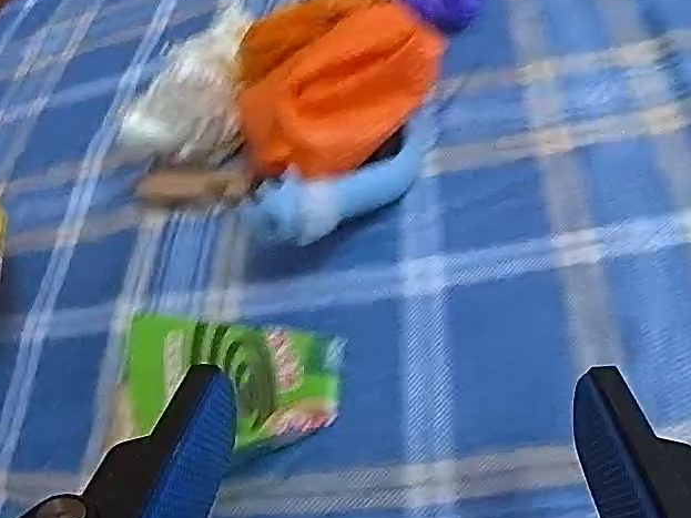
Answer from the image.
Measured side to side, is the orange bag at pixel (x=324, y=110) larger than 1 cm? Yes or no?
yes

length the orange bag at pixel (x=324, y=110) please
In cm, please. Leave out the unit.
6.9

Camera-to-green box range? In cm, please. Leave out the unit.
18.8

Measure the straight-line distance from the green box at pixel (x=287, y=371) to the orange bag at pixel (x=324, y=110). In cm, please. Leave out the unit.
7.7

